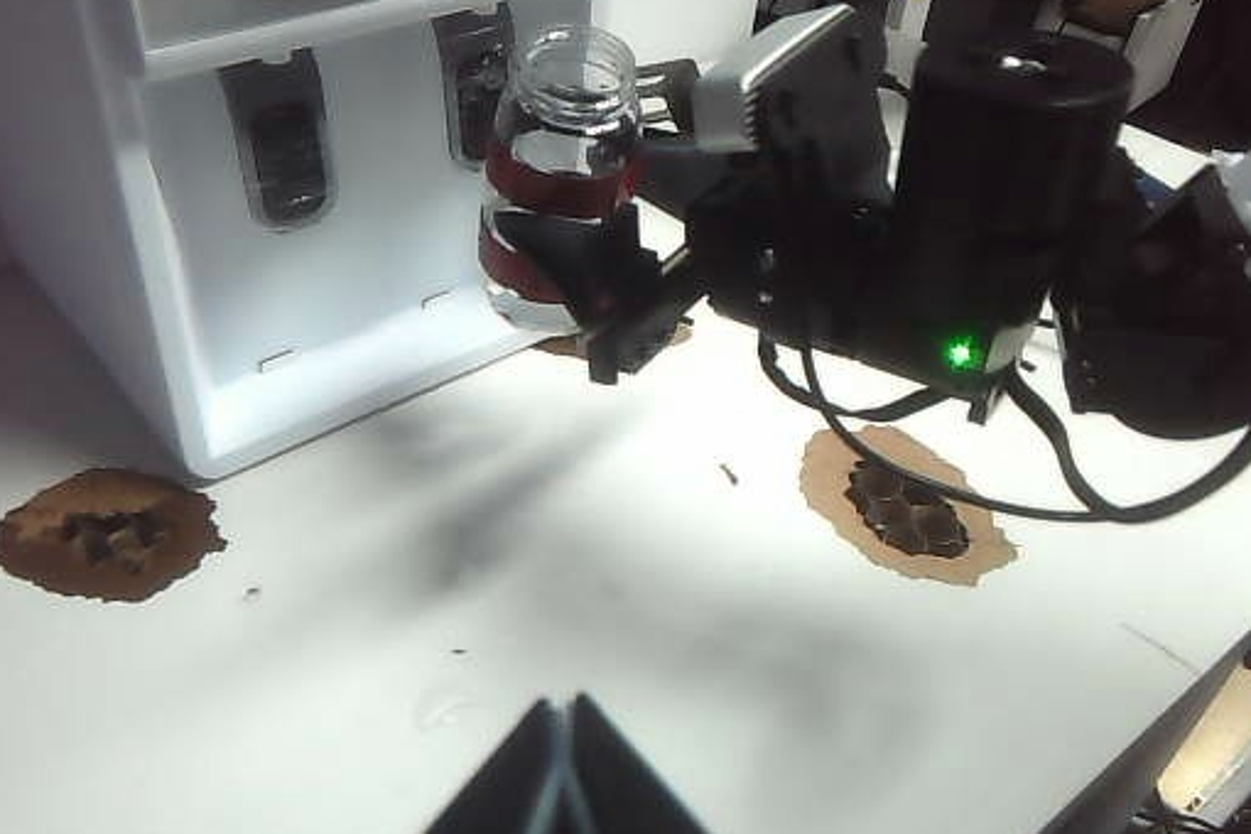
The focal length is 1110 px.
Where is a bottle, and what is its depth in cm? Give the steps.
Pixel: (567, 121)
Edges: (534, 328), (584, 28)
Span in pixels = √((584 - 534)² + (328 - 28)²) = 304 px
Physical span ≈ 12.0 cm
Distance = focal length · physical span / span in pixels = 1110 · 12.0 / 304 = 43.8 cm
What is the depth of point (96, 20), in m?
0.41
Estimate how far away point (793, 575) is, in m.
0.53
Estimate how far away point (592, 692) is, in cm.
47.8
